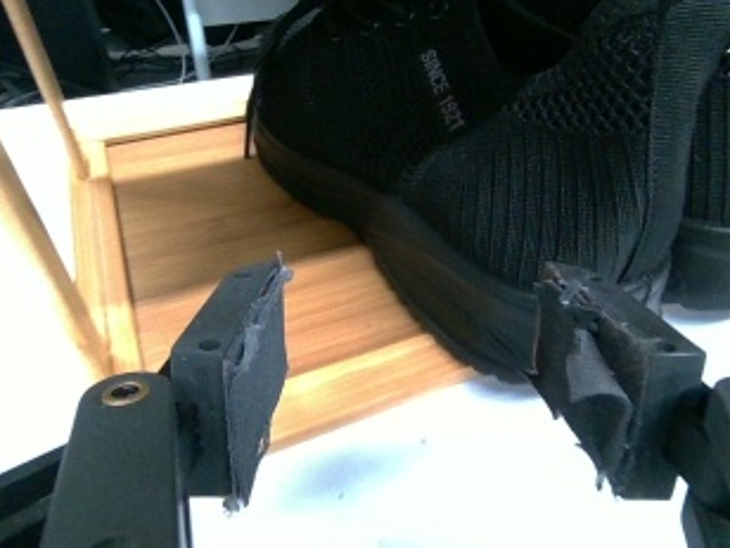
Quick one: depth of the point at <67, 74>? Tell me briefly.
About 140.4 centimetres.
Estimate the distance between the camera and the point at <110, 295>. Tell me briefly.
Roughly 20.6 centimetres.
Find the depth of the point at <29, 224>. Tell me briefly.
Estimated at 12.4 centimetres.
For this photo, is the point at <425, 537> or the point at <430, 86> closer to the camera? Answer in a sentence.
I'd say the point at <425, 537>.
